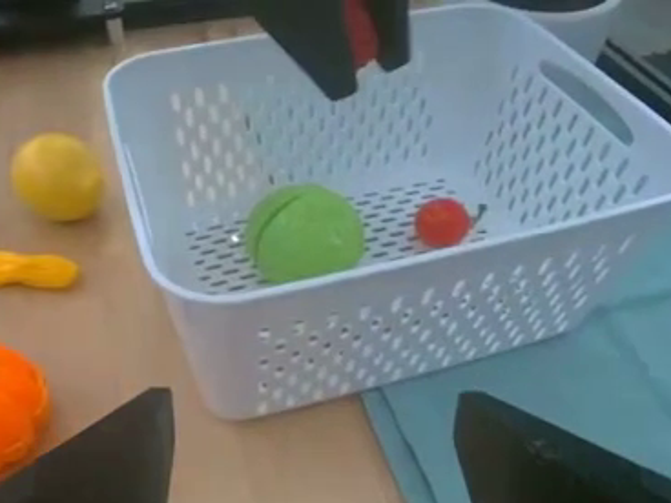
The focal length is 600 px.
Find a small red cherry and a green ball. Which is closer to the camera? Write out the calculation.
Small red cherry: pixel (442, 223), depth: about 28.2 cm
Green ball: pixel (305, 232), depth: about 25.0 cm
Comparison: 25.0 < 28.2
Answer: green ball
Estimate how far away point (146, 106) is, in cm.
26.0
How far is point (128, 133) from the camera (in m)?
0.252
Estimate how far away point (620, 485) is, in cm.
7.0
